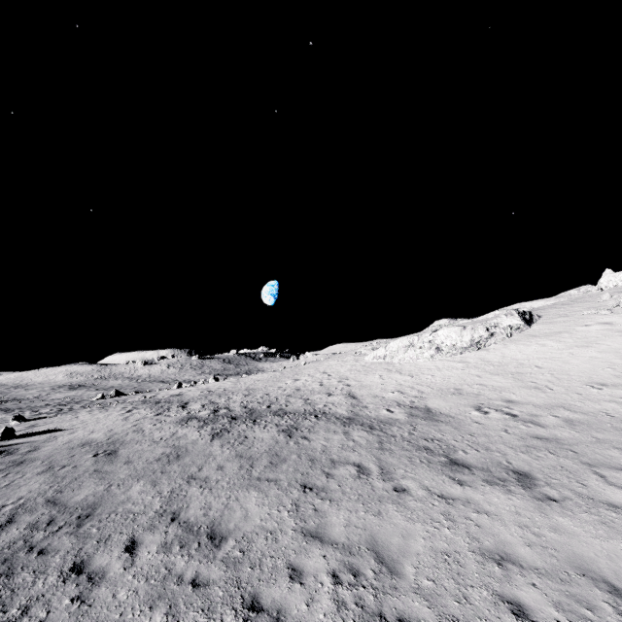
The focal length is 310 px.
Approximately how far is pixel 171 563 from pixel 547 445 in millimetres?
12603

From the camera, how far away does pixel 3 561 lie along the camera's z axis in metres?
7.10

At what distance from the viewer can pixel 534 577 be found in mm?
6164

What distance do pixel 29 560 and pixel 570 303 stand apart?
131ft

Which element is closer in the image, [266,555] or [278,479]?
[266,555]

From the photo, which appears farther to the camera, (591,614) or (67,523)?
(67,523)

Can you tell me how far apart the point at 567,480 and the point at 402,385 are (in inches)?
508

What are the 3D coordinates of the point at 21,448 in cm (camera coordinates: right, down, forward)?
(-1434, 682, 1542)

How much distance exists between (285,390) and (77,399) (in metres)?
46.7

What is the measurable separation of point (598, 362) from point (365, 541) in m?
18.8

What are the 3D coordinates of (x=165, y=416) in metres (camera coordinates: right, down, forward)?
(-9.99, 7.25, 21.38)

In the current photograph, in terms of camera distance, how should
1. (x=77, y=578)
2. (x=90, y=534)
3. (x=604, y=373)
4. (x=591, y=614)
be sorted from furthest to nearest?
(x=604, y=373), (x=90, y=534), (x=77, y=578), (x=591, y=614)

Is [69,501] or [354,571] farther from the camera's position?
[69,501]

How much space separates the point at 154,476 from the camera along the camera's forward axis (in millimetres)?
11055

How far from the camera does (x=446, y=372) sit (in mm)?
23062

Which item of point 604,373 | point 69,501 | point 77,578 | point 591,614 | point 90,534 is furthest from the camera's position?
point 604,373

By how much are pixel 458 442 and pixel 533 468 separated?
2.68 meters

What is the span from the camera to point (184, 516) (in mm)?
8594

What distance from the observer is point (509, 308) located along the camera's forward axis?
3744 centimetres

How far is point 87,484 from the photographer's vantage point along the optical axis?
35.0 feet

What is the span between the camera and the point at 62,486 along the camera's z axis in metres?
10.6

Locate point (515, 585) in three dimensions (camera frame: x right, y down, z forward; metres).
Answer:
(3.96, 5.31, 6.02)

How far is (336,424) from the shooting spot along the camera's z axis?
15.8 meters
